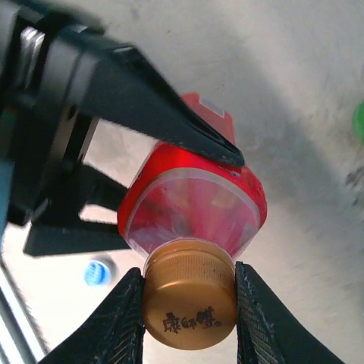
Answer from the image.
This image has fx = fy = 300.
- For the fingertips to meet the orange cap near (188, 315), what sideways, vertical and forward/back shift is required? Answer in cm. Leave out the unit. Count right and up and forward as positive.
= [-0.1, -0.1, -1.2]
